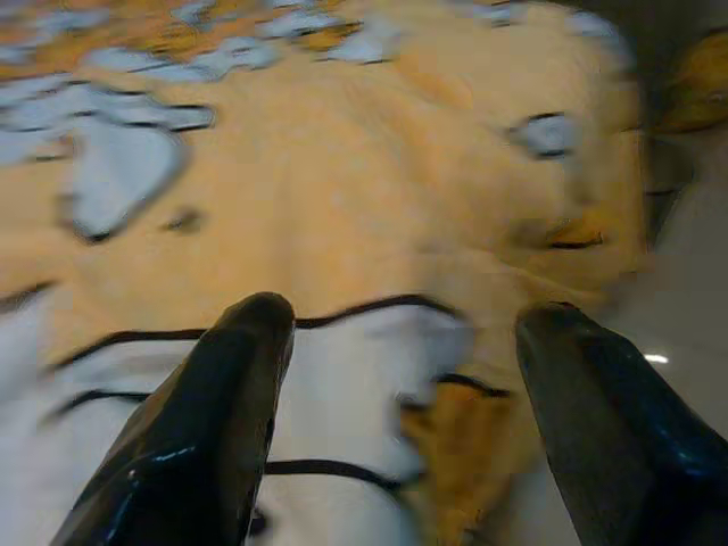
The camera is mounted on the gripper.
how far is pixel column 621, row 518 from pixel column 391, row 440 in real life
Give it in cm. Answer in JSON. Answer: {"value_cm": 18}
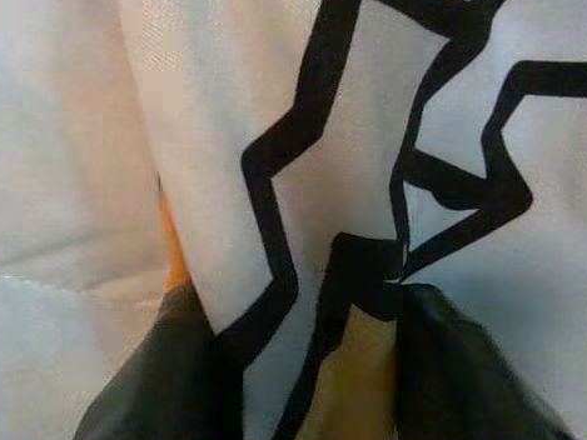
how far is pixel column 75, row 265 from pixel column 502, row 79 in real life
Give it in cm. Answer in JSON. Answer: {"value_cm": 8}
